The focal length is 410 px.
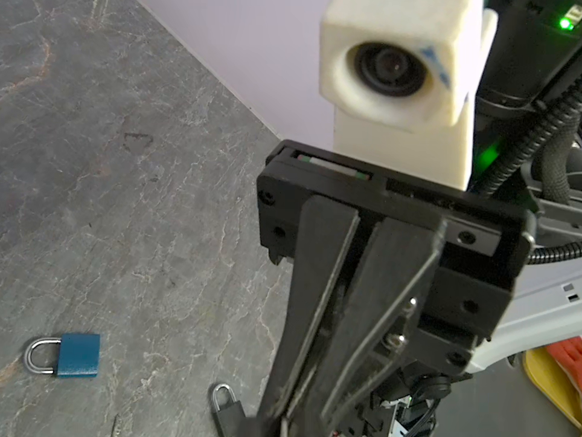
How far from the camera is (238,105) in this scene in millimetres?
726

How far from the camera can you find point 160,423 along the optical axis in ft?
1.318

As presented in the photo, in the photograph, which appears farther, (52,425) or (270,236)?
(52,425)

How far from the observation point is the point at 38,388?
35.9cm

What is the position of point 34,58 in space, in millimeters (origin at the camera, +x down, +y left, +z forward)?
(-203, 349, 533)

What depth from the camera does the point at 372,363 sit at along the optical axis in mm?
145

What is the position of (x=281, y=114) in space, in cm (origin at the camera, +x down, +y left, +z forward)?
(-18.2, 1.8, 75.5)

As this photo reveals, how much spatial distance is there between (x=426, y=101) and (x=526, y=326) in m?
0.392

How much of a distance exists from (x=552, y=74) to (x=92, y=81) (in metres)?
0.575

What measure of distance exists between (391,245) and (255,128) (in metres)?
0.614

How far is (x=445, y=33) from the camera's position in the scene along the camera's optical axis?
82 mm

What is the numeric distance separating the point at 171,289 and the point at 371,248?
1.274ft

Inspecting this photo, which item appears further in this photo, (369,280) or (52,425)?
(52,425)

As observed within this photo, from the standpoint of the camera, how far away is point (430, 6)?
0.083 metres

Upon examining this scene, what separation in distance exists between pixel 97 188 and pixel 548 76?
0.470 metres

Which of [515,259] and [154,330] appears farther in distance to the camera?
[154,330]

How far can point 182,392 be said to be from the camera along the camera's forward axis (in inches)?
16.78

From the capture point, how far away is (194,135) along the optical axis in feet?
2.054

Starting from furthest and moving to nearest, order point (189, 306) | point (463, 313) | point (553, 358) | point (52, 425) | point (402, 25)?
point (553, 358) → point (189, 306) → point (52, 425) → point (463, 313) → point (402, 25)

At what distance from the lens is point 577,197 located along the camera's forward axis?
225 mm

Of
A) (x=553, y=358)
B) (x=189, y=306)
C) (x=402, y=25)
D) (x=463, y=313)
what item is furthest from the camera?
(x=553, y=358)

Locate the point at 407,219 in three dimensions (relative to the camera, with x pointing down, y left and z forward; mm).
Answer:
(0, -39, 138)

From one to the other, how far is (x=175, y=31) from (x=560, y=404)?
96.2 centimetres
